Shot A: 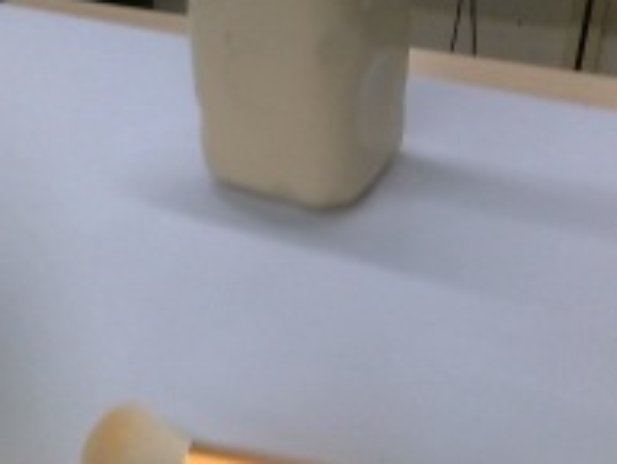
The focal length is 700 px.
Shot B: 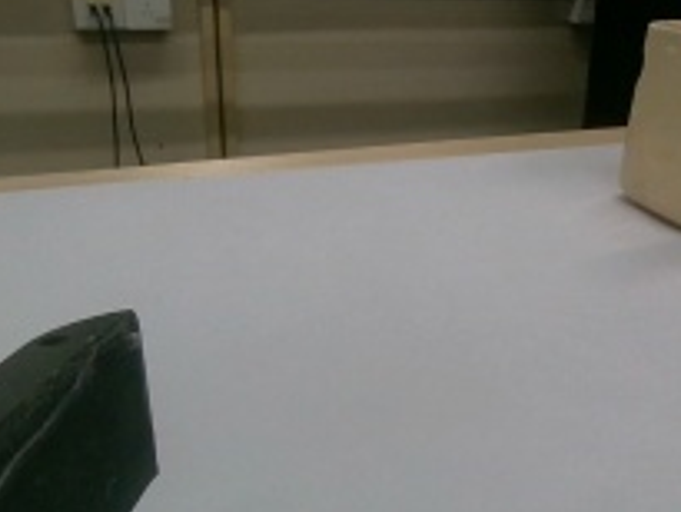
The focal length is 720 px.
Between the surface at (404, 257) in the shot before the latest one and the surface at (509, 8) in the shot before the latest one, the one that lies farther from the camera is the surface at (509, 8) in the shot before the latest one.
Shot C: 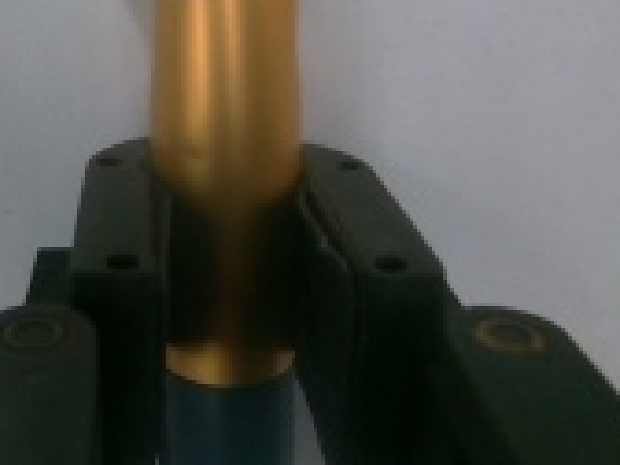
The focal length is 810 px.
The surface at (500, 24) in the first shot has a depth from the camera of 1.510 m.
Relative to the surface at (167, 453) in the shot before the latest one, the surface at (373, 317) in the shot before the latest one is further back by 0.079 m.
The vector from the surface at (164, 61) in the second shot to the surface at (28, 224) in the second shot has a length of 1.169 m.
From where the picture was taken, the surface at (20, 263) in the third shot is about 0.106 m away.
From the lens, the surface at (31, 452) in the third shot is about 0.054 m away.
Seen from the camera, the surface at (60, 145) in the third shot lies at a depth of 0.102 m.
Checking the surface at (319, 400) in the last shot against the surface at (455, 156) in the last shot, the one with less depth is the surface at (319, 400) in the last shot.
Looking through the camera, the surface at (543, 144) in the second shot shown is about 0.631 m away.
